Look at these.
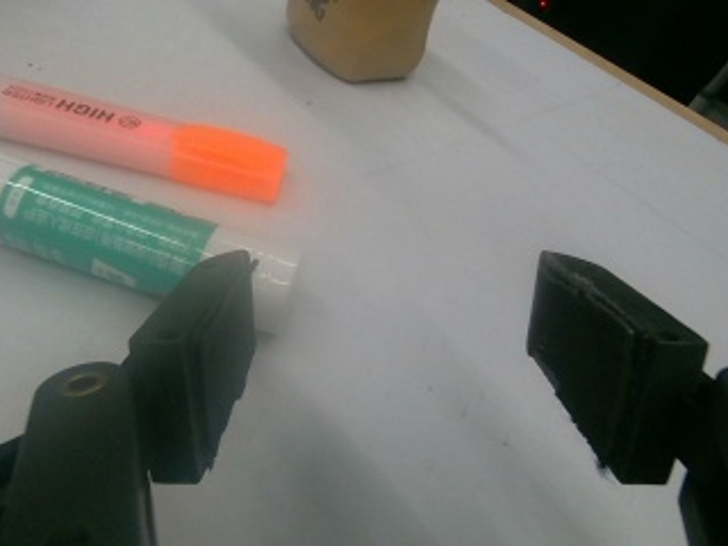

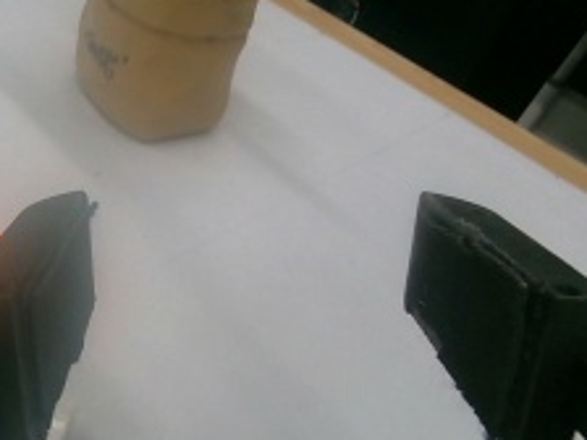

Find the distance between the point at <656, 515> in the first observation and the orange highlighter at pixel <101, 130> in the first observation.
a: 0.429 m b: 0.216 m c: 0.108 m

b

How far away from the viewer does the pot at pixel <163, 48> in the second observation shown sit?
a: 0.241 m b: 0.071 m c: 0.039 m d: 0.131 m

a

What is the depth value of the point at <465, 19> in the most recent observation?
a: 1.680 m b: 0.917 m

a

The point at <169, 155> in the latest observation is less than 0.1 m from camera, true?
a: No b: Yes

a

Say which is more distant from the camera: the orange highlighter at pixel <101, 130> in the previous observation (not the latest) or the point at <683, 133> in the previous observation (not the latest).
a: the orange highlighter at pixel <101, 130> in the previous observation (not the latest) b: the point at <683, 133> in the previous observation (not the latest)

b

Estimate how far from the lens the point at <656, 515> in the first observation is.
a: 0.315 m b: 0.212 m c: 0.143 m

c

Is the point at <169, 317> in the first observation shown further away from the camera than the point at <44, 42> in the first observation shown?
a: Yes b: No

b

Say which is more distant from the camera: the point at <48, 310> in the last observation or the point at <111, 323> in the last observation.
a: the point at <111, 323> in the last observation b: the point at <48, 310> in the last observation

a

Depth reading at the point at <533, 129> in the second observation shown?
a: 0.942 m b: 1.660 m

b

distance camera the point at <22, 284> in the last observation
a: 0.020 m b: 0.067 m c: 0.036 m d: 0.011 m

b

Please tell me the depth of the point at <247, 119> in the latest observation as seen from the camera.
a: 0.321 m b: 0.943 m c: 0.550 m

a

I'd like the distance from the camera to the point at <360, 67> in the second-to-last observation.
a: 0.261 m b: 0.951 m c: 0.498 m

a

